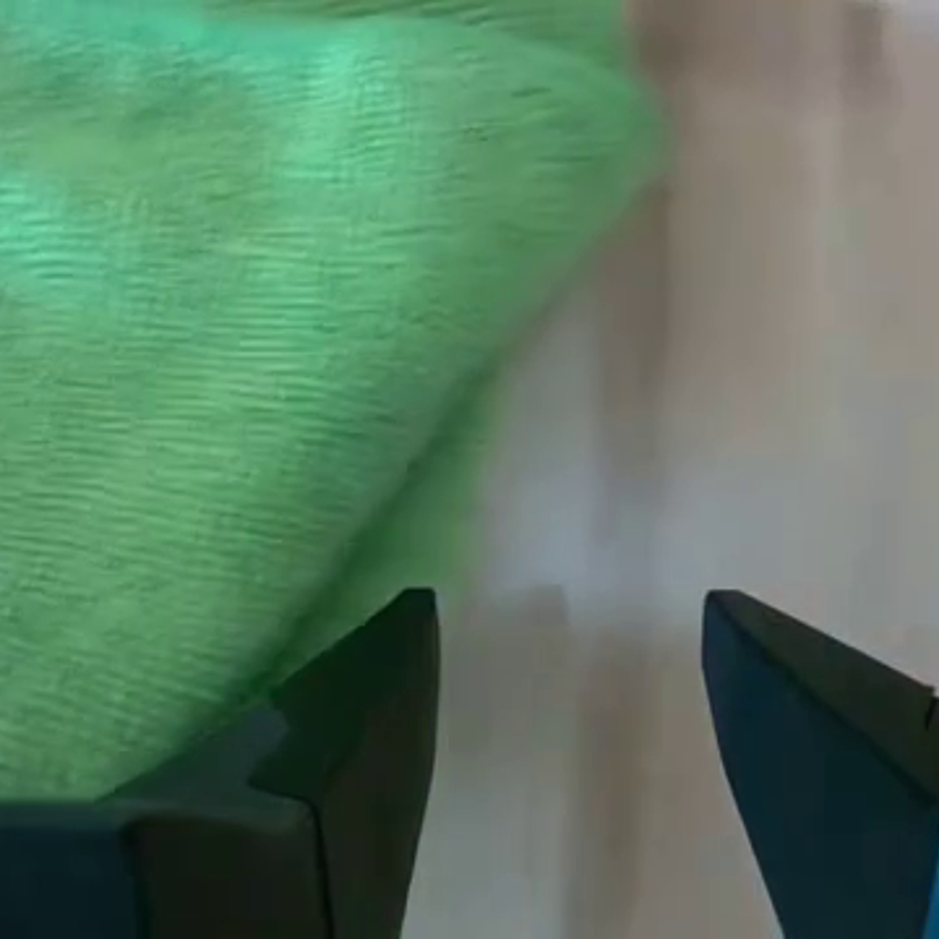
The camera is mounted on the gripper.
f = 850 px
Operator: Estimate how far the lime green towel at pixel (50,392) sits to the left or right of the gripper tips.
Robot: left 6.5 cm
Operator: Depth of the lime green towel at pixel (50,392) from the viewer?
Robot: 10.3 cm
